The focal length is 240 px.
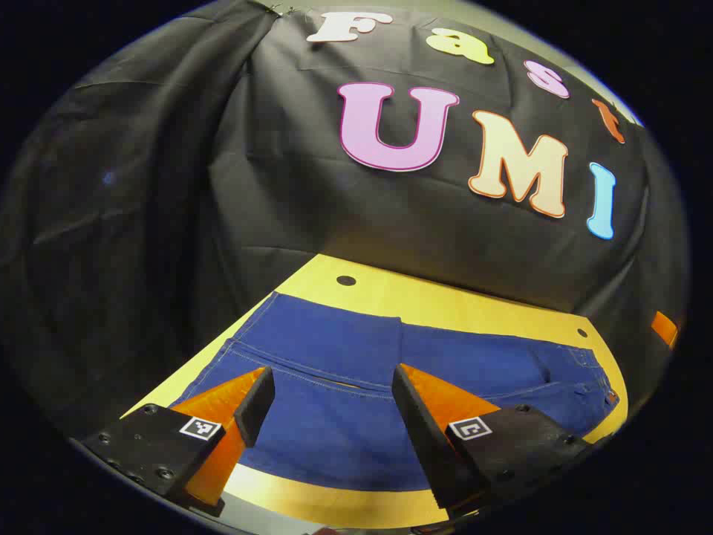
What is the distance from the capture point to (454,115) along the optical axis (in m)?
0.450

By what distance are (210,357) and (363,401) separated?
9.60 inches

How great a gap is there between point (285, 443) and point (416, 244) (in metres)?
0.615

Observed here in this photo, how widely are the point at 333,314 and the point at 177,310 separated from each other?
0.511 metres

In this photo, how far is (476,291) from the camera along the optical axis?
26.30 inches

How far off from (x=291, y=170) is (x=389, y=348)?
0.599 meters

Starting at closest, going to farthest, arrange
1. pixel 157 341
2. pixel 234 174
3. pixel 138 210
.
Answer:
pixel 138 210
pixel 157 341
pixel 234 174

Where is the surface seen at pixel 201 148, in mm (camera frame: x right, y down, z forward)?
(-457, -419, 519)

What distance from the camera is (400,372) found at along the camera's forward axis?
0.418 ft

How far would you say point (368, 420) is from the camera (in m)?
0.249

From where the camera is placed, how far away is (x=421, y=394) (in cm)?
10.1

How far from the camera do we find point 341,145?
0.567 meters

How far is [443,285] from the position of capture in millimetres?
668

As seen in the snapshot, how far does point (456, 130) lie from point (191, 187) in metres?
0.757

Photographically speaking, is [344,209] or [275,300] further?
[344,209]

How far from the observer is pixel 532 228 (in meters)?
0.534

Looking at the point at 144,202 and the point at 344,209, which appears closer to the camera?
the point at 144,202

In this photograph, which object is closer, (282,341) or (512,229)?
(282,341)

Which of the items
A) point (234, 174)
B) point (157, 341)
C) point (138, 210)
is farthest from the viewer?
point (234, 174)

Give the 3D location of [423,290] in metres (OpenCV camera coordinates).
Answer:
(0.183, 0.071, 0.622)

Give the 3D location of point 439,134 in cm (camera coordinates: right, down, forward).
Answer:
(21.8, -38.1, 49.0)

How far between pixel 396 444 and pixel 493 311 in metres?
0.486

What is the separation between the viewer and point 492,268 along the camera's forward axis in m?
0.621
